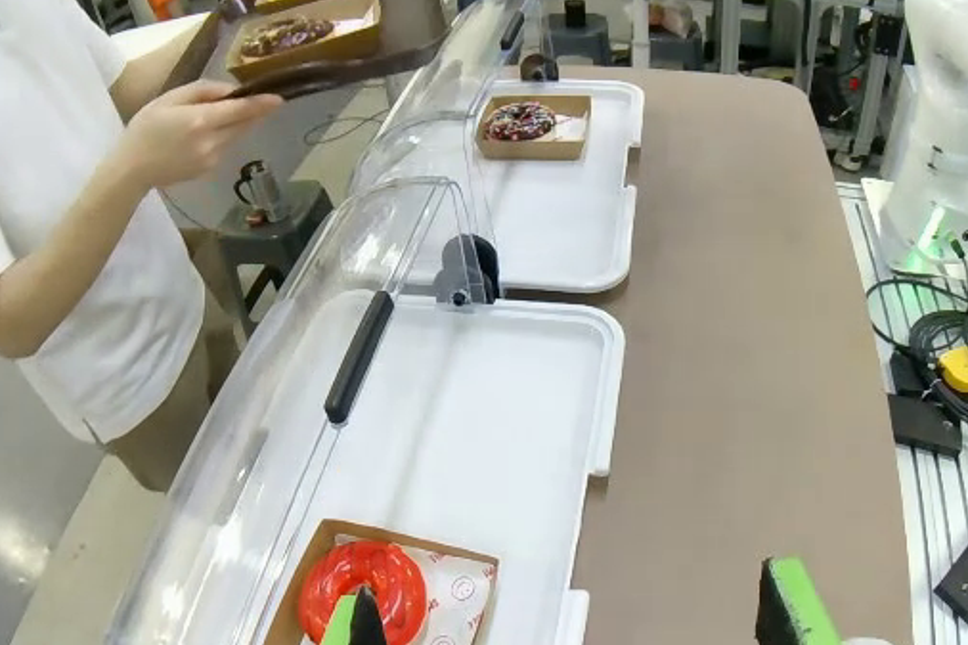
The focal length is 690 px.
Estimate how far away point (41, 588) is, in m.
1.470
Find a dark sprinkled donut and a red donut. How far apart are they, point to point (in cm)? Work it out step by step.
Dark sprinkled donut: at (528, 121), depth ≈ 84.3 cm
Red donut: at (375, 563), depth ≈ 47.8 cm
Offset in the image plane ≈ 48.2 cm
Depth offset = 84.3 - 47.8 = 36.5 cm
Total distance = sqrt(offset in the image plane^2 + depth offset^2) = sqrt(48.2^2 + 36.5^2) = 60.5 cm
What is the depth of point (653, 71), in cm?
100.5
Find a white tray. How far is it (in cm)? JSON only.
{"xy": [506, 389], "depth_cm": 60.6}
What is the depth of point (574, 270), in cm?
68.9
